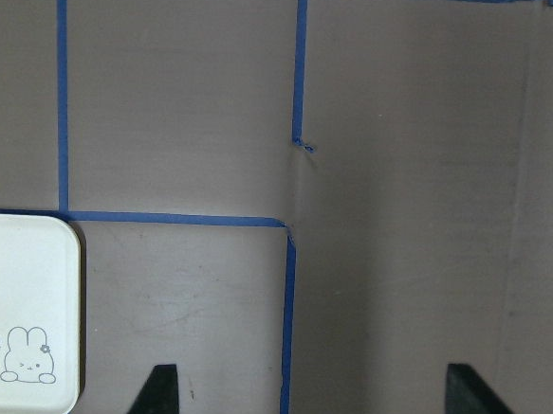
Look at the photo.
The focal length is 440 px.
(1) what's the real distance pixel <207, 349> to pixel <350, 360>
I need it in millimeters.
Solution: ~158 millimeters
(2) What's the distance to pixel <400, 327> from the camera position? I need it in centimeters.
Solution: Approximately 48.1 centimeters.
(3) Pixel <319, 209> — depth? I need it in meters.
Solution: Approximately 0.468 meters.
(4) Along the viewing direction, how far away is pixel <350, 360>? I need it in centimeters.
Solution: Roughly 48.3 centimeters.
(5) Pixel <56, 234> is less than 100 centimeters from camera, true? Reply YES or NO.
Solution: YES.
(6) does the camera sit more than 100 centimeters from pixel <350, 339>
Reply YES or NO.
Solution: NO.
